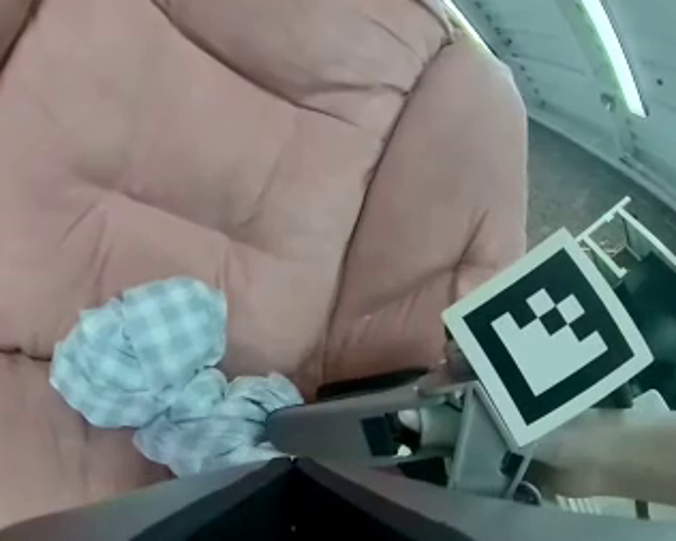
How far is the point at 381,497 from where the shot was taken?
7.4 centimetres

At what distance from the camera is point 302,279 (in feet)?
1.039

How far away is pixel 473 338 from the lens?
0.409 feet

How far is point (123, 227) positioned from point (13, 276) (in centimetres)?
9.0

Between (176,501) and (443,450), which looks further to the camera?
(443,450)

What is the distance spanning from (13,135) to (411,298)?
0.365 m

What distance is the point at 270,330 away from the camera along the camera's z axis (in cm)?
29.7

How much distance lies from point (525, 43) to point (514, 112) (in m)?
4.957

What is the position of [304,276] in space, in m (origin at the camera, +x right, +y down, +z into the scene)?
(-0.033, 0.006, 0.318)

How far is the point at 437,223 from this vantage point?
34.1cm

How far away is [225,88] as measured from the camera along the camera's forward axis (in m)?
0.253

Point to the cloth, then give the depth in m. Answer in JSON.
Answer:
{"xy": [140, 362], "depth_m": 0.176}

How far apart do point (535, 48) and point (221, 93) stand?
5127mm

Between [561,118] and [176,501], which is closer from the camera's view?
[176,501]

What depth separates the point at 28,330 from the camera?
6.22 inches

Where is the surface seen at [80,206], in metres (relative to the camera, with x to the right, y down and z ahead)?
(-0.183, -0.051, 0.188)

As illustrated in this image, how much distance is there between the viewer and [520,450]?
10.9 centimetres

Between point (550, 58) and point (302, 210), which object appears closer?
point (302, 210)
